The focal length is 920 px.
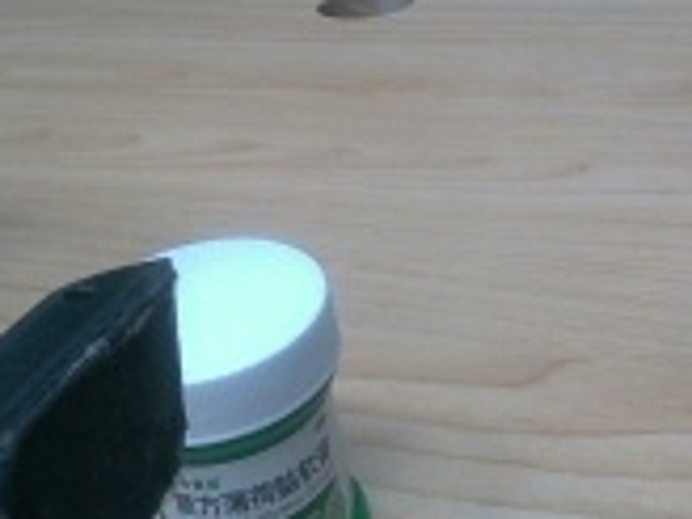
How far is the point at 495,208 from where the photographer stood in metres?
0.271

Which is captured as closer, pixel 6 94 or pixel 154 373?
pixel 154 373

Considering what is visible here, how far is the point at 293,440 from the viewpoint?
14.5cm

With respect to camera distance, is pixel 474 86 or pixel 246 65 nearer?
pixel 474 86

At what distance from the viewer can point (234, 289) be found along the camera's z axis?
0.498 feet

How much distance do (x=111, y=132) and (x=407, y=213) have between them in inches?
5.52

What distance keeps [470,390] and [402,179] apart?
109mm

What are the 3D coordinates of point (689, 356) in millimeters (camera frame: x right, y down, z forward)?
(78, 22, 201)

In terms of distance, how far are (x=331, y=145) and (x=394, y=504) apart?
0.171m

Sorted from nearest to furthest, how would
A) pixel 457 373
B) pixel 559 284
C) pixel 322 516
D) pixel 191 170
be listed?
pixel 322 516
pixel 457 373
pixel 559 284
pixel 191 170

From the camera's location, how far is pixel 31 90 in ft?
1.366

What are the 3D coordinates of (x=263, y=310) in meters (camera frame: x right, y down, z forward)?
(-0.012, 0.008, 0.145)

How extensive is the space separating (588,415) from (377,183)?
12.6 centimetres

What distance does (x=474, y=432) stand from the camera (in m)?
0.191

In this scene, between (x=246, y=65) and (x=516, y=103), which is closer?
(x=516, y=103)

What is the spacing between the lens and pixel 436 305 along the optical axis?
23.2 cm

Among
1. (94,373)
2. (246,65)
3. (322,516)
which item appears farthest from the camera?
(246,65)

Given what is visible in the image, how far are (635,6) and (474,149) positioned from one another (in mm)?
162

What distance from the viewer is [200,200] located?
0.301 metres

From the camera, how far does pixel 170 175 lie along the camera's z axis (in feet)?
1.053

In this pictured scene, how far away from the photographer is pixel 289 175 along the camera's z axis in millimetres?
309

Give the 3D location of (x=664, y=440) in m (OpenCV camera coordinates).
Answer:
(0.065, 0.037, 0.180)

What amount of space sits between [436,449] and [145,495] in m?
0.106
